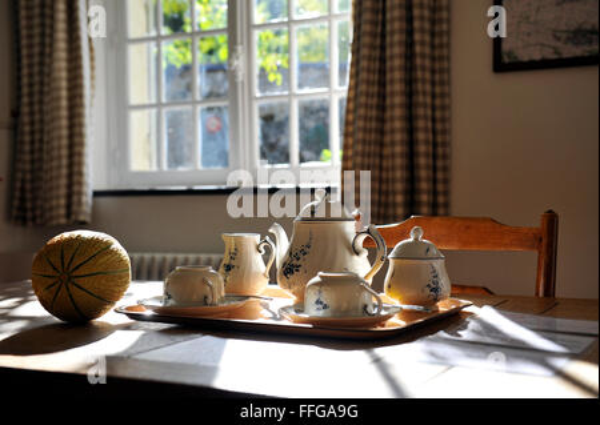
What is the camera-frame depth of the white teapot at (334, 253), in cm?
102.9
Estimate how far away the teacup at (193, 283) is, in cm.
99.8
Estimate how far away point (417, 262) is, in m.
1.011
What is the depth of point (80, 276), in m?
0.950
